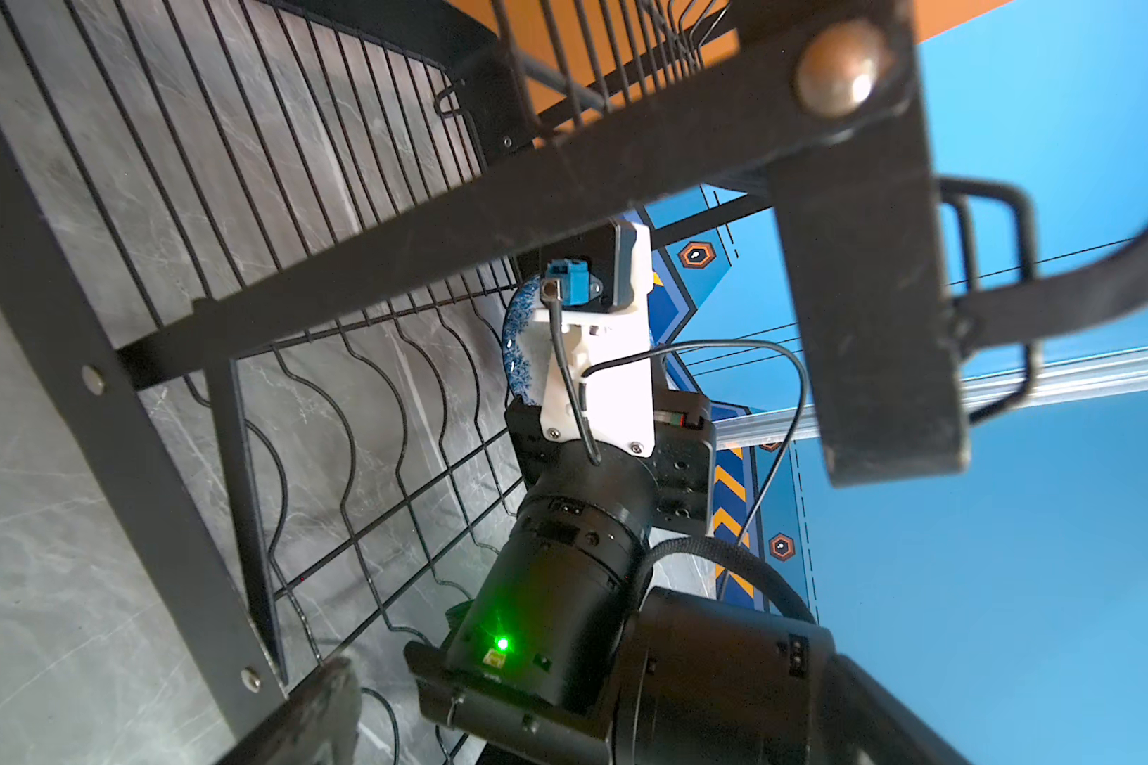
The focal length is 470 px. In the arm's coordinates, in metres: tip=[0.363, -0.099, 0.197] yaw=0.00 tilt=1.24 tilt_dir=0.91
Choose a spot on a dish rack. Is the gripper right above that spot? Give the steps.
Dish rack: pixel (446, 230)
Going straight down, the gripper lands at: (250, 662)
Offset right in the image ~ -0.047 m, ignoring height (the point only appears right of the landing spot because of the viewpoint)
Offset up in the image ~ 0.070 m
Image right, in the arm's axes = (cos(yaw), sin(yaw)) = (cos(0.00), sin(0.00)) = (1.000, 0.000)
Image up, in the arm's axes = (-sin(yaw), cos(yaw)) = (0.000, 1.000)
Move = offset right * image right + offset up * image up = -0.047 * (1.000, 0.000) + 0.070 * (0.000, 1.000) = (-0.047, 0.070) m
Goal = tip + move = (0.363, -0.099) + (-0.047, 0.070) = (0.316, -0.029) m
Length of the move = sqrt((-0.047)**2 + 0.070**2) = 0.084 m
Lined up (within 0.02 m)? 0.084 >= 0.02, so no
